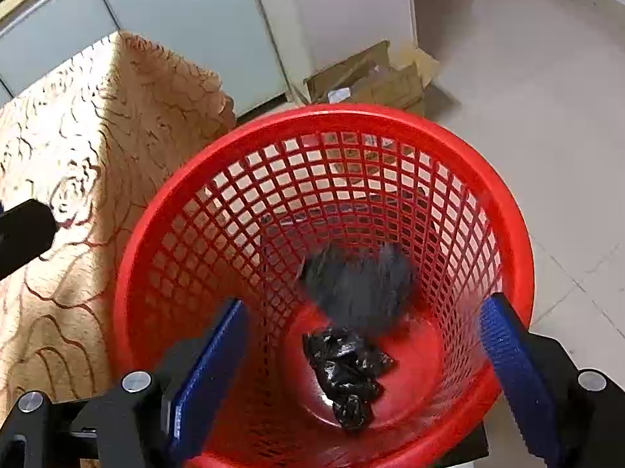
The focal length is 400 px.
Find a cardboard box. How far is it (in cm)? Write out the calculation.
Location: (377, 75)
Edge pixels: (325, 68), (431, 81)
Size in the image = √((431 − 325)² + (81 − 68)²) = 107 px
Physical size ≈ 26.7 cm
Distance from the camera = focal length × physical size / size in the image = 400 × 26.7 / 107 = 99.8 cm
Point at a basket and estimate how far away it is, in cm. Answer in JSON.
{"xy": [294, 181], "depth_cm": 26.0}
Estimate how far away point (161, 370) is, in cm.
7.6
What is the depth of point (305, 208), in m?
0.28
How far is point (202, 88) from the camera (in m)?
0.53
